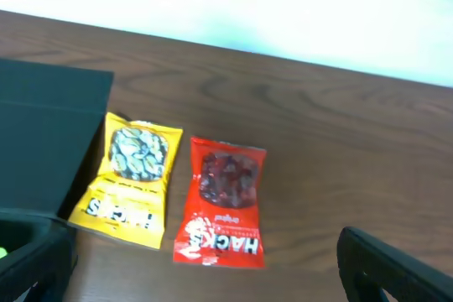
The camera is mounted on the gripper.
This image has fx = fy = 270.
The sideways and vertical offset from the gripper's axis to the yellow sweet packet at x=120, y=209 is 4.0 in left and 5.5 in down.
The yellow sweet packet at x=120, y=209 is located 10.7 in from the end effector's fingertips.
